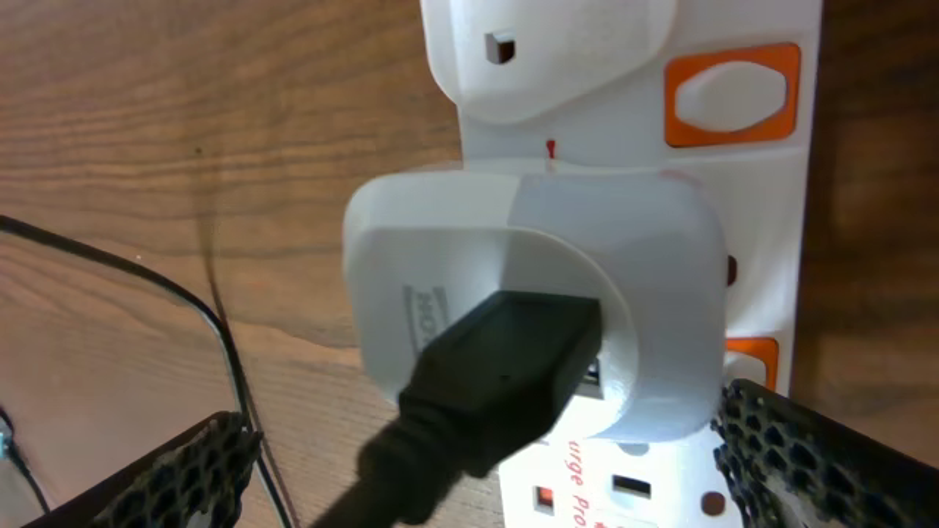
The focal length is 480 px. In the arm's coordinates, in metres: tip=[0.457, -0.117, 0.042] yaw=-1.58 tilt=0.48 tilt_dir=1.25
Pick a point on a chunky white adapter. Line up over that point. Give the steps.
Chunky white adapter: at (608, 235)
Where the gripper would land: (544, 337)
Gap right in the image ≈ 0.026 m
Gap up in the image ≈ 0.045 m
Image right, in the arm's axes = (cos(yaw), sin(yaw)) = (cos(-1.58), sin(-1.58)) = (-0.009, -1.000)
Image up, in the arm's axes = (-sin(yaw), cos(yaw)) = (1.000, -0.009)
Move = gap right * image right + gap up * image up = 0.026 * (-0.009, -1.000) + 0.045 * (1.000, -0.009) = (0.045, -0.026) m
Goal = tip + move = (0.457, -0.117) + (0.045, -0.026) = (0.502, -0.143) m
Distance to move = sqrt(0.045^2 + (-0.026)^2) = 0.052 m
Lined up to begin with (within 0.02 m)? 0.052 >= 0.02, so no
